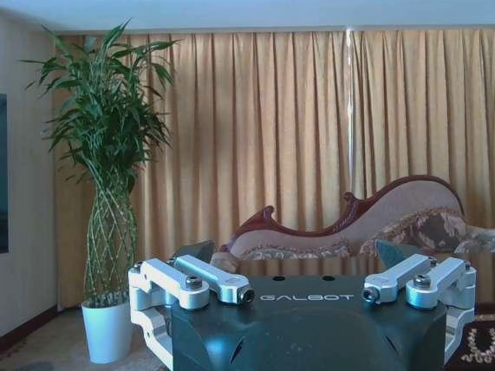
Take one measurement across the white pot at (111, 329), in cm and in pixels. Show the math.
Actual span: about 26.2 cm
Opposite edges: (86, 333), (131, 327)
Apparent span = sqrt((131 - 86)^2 + (333 - 327)^2) = 45 px
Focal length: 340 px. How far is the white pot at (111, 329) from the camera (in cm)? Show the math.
Depth = focal length * actual span / apparent span = 340 * 26.2 / 45 = 198.0 cm
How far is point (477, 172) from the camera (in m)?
2.972
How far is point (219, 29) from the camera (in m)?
2.839
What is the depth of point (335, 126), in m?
2.903
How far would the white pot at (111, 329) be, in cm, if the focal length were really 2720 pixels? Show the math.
Depth = focal length * actual span / apparent span = 2720 * 26.2 / 45 = 1583.6 cm
